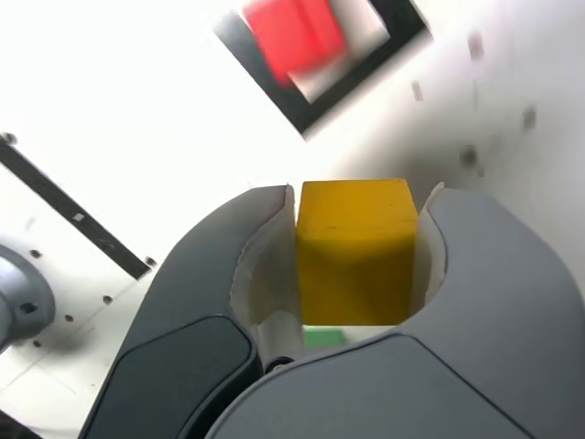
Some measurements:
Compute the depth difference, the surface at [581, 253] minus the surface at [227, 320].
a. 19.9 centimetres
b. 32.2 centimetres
a
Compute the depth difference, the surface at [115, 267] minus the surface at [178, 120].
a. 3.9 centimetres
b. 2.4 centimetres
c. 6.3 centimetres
c
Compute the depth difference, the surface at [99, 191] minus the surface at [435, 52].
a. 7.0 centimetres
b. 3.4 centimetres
a
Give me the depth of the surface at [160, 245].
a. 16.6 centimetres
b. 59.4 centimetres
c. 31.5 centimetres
c
